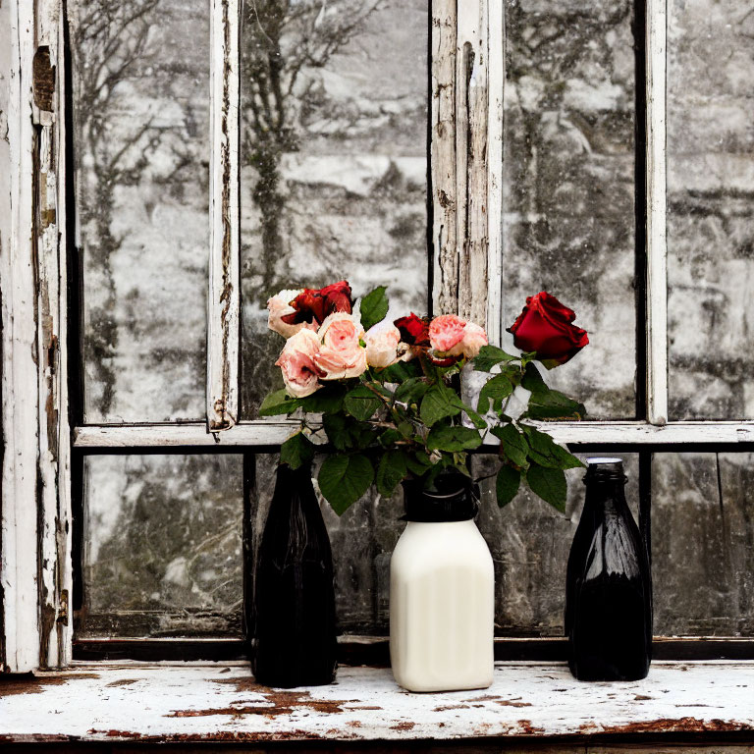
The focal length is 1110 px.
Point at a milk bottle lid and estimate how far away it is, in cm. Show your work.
Position in the image: (441, 500)
Edges: (403, 503), (478, 496)
Apparent size = sqrt((478 - 403)**2 + (503 - 496)**2) = 75 px
True size ~ 7.3 cm
Distance = focal length * true size / apparent size = 1110 * 7.3 / 75 = 108.0 cm
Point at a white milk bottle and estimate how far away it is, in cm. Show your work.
Position in the image: (441, 592)
Edges: (441, 478), (443, 690)
Apparent size = sqrt((443 - 441)**2 + (690 - 478)**2) = 212 px
True size ~ 20.4 cm
Distance = focal length * true size / apparent size = 1110 * 20.4 / 212 = 106.8 cm
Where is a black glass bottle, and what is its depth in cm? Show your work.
Position in the image: (609, 584)
Edges: (605, 458), (611, 678)
Apparent size = sqrt((611 - 605)**2 + (678 - 458)**2) = 220 px
True size ~ 21.9 cm
Distance = focal length * true size / apparent size = 1110 * 21.9 / 220 = 110.5 cm
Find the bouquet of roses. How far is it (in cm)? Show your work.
Position in the image: (416, 395)
Edges: (284, 377), (584, 412)
Apparent size = sqrt((584 - 284)**2 + (412 - 377)**2) = 302 px
True size ~ 28.7 cm
Distance = focal length * true size / apparent size = 1110 * 28.7 / 302 = 105.5 cm
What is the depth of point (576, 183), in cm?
120.7
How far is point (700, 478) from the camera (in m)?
1.201
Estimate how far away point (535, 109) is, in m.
1.204
